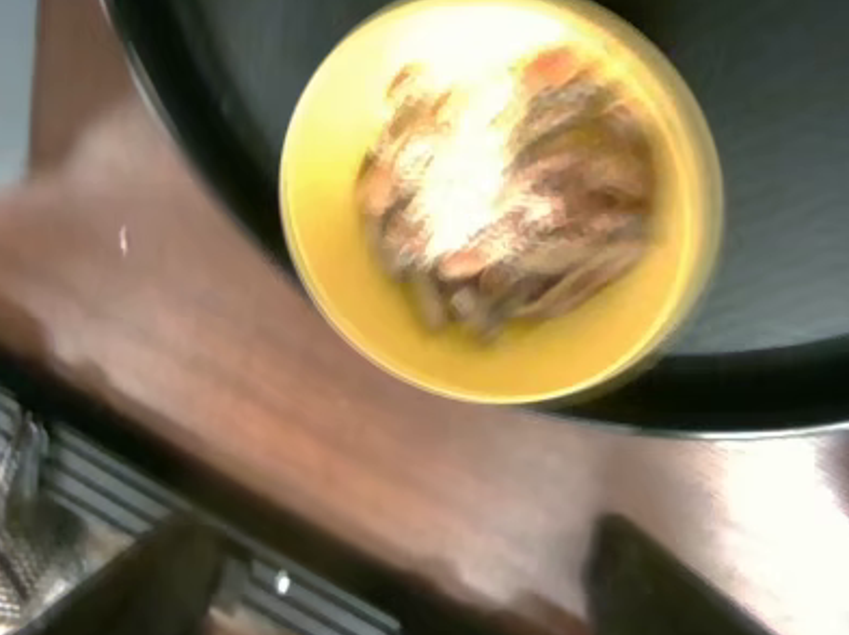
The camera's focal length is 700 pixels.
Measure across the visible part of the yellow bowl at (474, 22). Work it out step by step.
Actual size ≈ 13.6 cm
Opposite edges: (281, 192), (720, 192)
Size in pixels = 720 - 281 = 439 px
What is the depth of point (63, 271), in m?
0.336
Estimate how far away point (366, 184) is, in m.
0.238
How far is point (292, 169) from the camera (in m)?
0.213
